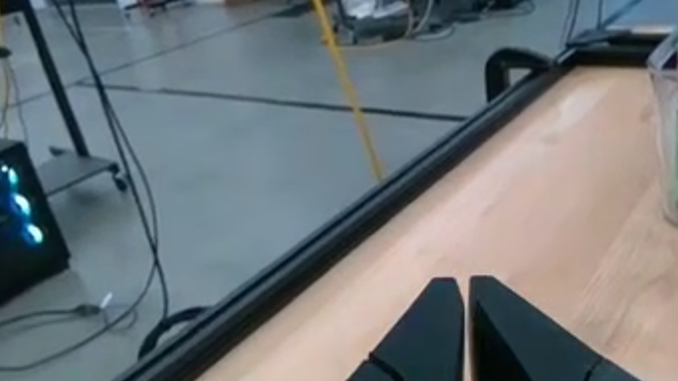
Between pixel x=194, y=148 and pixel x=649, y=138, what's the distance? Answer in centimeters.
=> About 288.7 cm
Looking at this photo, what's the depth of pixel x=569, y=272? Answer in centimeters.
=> About 38.8 cm
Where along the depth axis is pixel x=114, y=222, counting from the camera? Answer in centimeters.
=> About 266.4 cm
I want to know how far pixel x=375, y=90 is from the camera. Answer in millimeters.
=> About 3582 mm
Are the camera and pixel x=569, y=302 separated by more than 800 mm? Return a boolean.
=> False
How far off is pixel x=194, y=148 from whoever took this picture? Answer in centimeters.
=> About 324.5 cm
